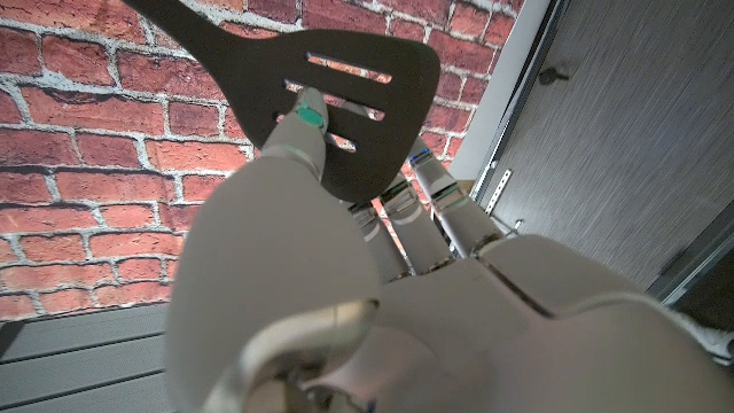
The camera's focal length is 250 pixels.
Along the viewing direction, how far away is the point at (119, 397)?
115.9 cm
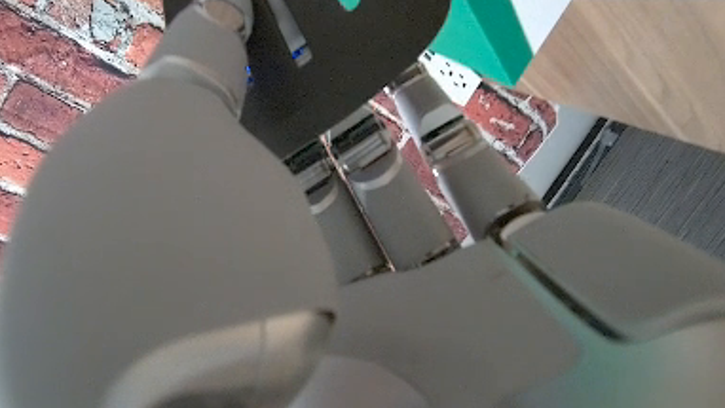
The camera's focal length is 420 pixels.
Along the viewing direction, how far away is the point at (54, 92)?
49.4 cm
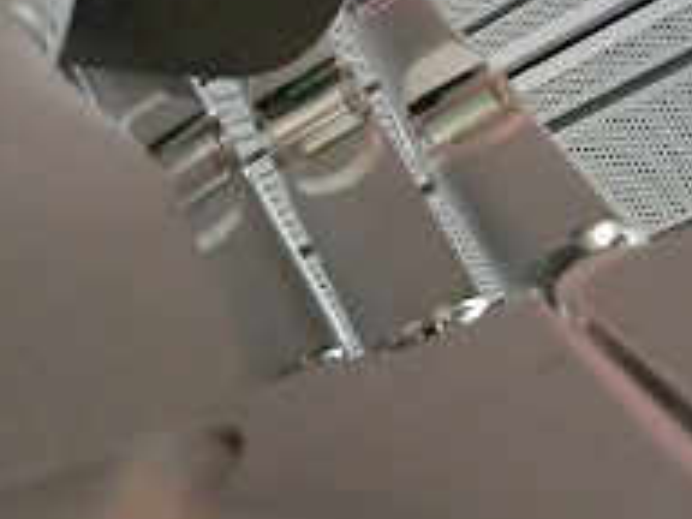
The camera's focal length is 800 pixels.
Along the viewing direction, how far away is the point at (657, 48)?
140.1 cm
